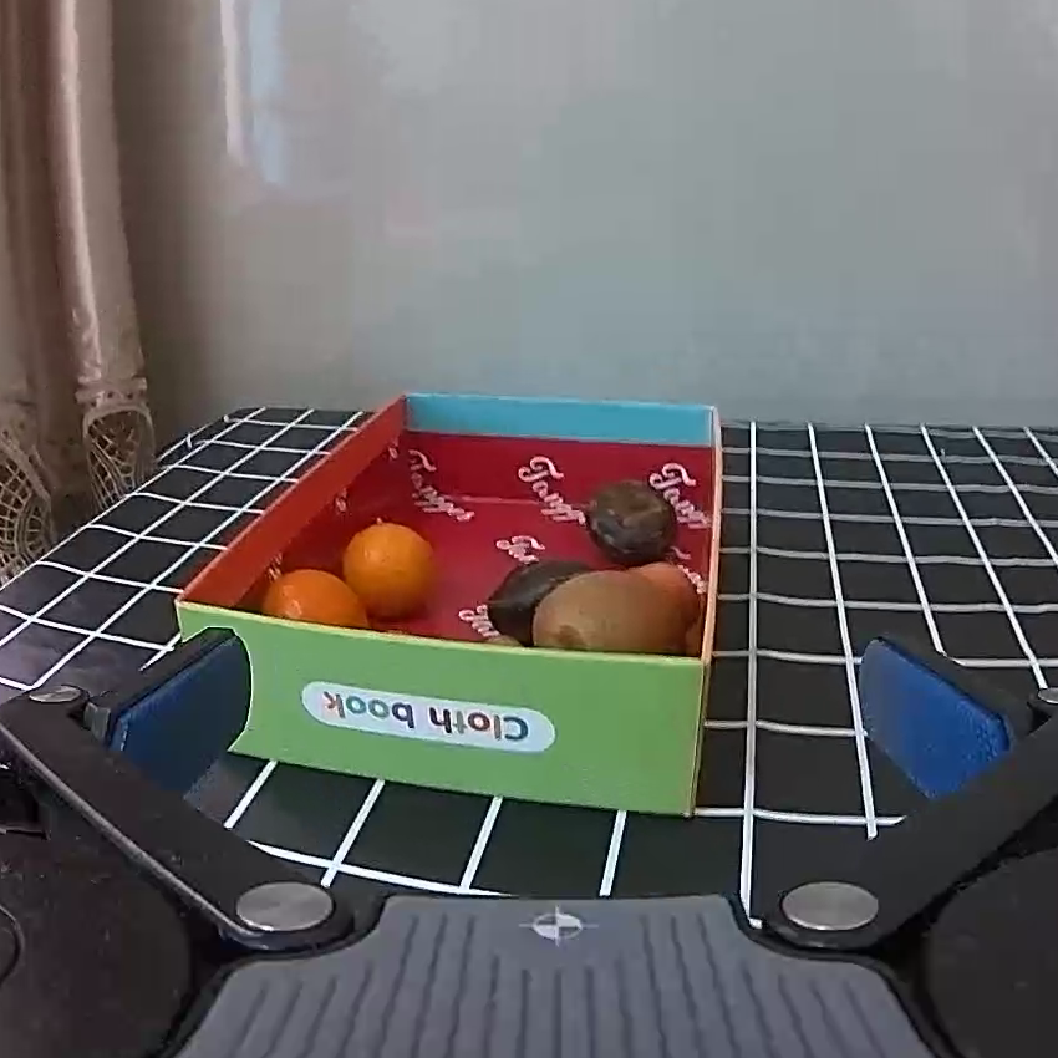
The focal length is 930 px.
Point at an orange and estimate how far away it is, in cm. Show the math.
Position in the image: (388, 564)
Edges: (361, 531), (423, 606)
Span in pixels = sqrt((423 - 361)**2 + (606 - 531)**2) = 97 px
True span ~ 4.0 cm
Distance from the camera = focal length * true span / span in pixels = 930 * 4.0 / 97 = 38.4 cm
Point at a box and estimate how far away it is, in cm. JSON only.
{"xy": [499, 479], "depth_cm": 49.7}
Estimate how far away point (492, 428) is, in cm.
49.2
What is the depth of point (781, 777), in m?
0.282
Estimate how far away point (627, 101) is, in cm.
61.6
